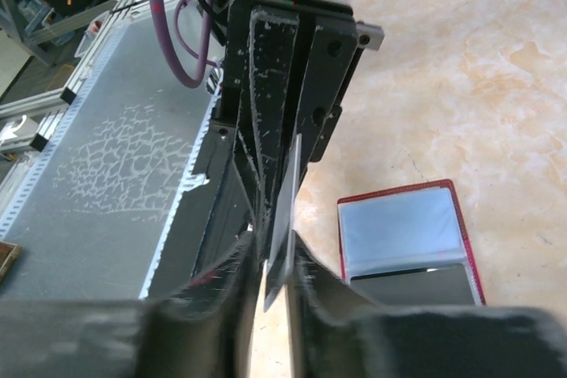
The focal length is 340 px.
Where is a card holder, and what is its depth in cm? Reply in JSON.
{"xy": [406, 228], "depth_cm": 28.4}
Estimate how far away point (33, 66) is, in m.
3.724
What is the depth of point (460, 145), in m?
0.313
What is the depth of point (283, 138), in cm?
17.6
